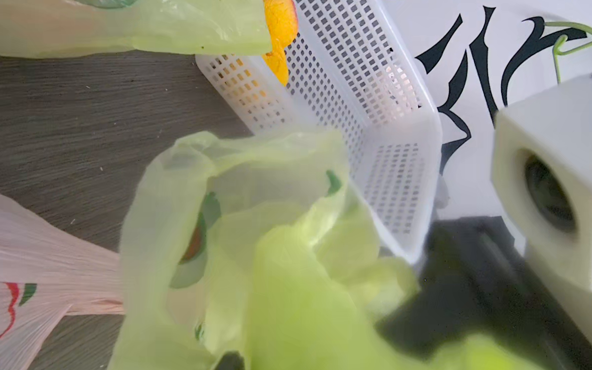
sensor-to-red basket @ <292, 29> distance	not in this picture
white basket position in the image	<349, 47>
